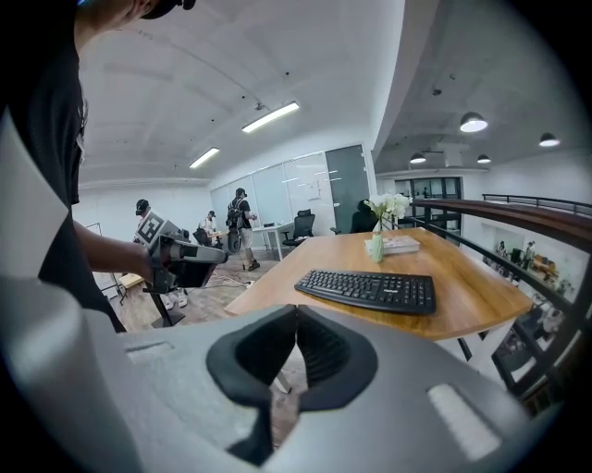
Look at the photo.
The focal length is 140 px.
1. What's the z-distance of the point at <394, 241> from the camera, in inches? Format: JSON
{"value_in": 26.6}
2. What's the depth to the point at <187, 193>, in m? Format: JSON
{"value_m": 4.020}
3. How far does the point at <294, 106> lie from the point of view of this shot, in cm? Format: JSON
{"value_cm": 191.2}
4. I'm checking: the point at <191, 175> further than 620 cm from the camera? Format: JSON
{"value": false}
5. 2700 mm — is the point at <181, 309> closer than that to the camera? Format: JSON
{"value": true}
